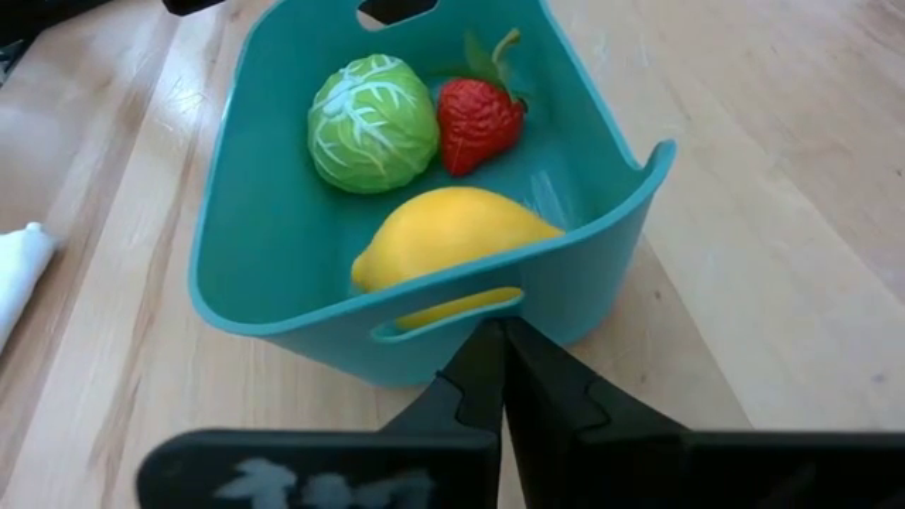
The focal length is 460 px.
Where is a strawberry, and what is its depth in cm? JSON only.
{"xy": [478, 116], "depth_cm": 15.9}
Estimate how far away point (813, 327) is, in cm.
11.8
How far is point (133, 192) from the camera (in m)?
0.242
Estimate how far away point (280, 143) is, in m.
0.162
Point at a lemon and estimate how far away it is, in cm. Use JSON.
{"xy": [441, 243], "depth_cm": 11.7}
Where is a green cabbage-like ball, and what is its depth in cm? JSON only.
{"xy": [374, 123], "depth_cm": 15.3}
